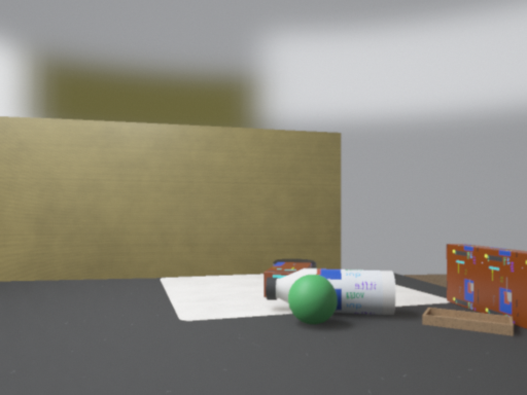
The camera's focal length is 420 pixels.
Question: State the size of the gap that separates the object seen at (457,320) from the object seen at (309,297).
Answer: ~10.1 centimeters

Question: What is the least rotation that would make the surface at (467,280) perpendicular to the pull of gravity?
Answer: ~90°

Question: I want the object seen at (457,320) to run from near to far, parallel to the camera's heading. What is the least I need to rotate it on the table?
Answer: ~61°

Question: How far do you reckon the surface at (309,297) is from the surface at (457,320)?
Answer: ~16.9 centimeters

